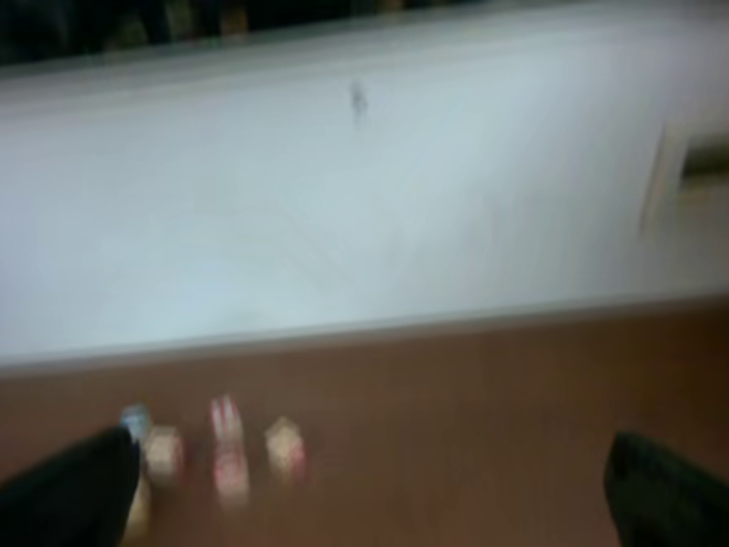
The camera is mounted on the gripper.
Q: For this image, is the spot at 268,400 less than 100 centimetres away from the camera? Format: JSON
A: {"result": true}
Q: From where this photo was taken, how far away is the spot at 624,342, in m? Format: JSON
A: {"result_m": 0.684}
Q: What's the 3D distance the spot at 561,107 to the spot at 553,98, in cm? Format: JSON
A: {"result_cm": 1.5}
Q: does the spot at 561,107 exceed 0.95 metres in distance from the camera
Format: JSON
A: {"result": false}
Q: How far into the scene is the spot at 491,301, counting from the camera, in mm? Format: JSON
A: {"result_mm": 713}
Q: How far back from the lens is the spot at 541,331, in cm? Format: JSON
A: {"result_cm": 71.7}
